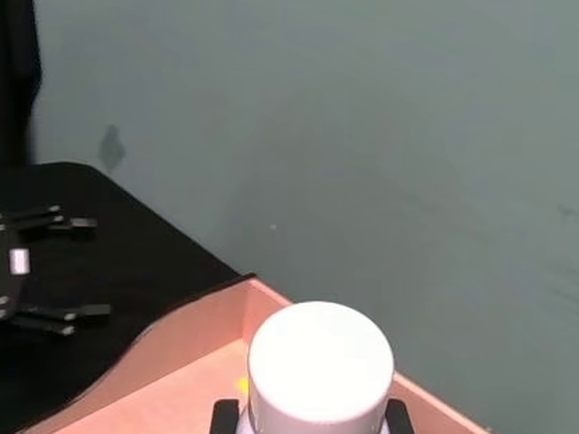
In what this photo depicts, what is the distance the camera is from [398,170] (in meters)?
0.487

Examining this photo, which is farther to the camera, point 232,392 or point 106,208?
point 106,208

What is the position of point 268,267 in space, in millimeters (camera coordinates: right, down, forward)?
(-24, 58, 628)

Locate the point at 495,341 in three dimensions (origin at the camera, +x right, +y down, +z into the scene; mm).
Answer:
(172, 104, 454)

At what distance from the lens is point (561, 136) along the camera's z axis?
390mm

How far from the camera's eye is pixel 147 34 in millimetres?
695

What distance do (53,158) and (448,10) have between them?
74.9 cm

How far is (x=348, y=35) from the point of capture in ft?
1.621

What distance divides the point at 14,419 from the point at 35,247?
0.853 ft

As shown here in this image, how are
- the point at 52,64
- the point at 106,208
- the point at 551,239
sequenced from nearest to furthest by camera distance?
1. the point at 551,239
2. the point at 106,208
3. the point at 52,64

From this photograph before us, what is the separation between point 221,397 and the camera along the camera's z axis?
0.357 meters

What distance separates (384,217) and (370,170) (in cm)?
4.4

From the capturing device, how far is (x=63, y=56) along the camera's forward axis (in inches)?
33.58

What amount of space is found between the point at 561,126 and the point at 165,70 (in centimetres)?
46.8

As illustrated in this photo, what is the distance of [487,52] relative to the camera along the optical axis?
0.414m

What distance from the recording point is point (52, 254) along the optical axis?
61.7cm

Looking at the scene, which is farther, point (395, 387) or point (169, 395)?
point (169, 395)

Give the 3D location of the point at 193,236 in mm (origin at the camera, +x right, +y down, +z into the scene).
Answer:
(-126, 26, 718)

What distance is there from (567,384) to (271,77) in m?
0.388

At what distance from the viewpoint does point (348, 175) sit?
0.525m

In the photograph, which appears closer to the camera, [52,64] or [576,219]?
[576,219]

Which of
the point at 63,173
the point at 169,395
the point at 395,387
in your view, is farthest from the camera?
the point at 63,173

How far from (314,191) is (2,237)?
0.965 feet
